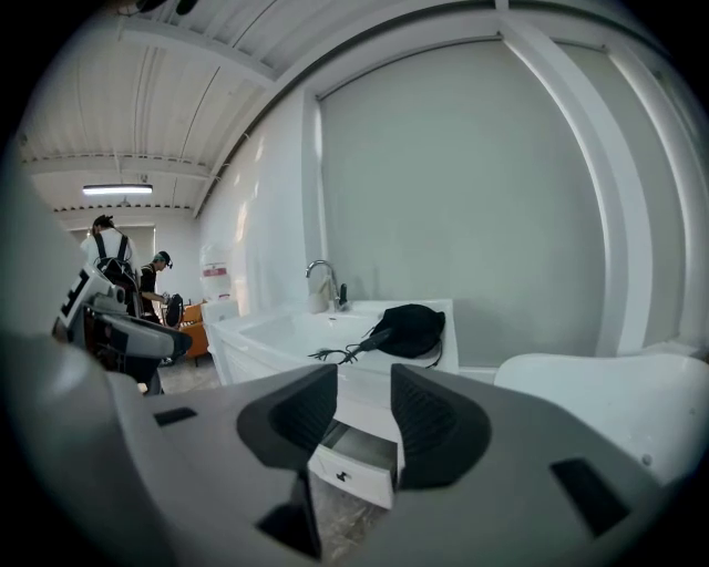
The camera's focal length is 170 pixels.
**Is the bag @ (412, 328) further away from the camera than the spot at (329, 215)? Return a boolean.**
false

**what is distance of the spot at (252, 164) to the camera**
roughly 137.2 cm

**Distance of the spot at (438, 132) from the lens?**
roughly 66.7 cm

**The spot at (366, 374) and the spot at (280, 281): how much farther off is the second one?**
roughly 85.6 cm

